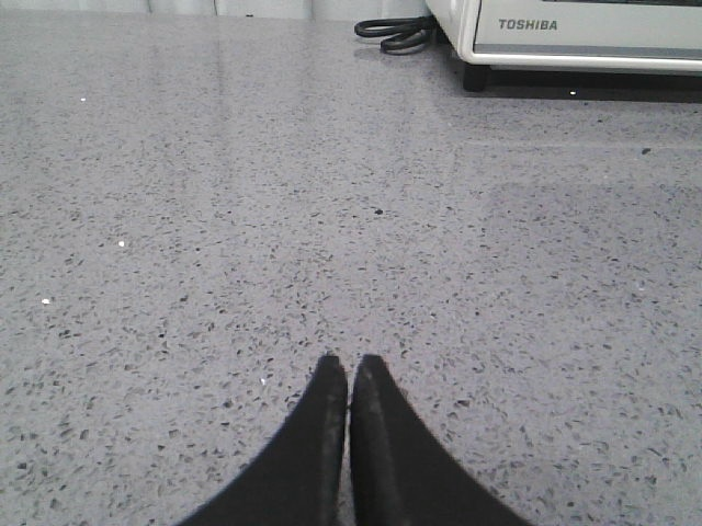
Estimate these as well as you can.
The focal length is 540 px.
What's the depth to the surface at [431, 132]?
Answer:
346 mm
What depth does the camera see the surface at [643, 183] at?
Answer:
294 mm
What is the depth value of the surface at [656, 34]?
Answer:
369 mm
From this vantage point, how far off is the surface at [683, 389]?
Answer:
176 mm
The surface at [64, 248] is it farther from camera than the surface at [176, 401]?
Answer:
yes
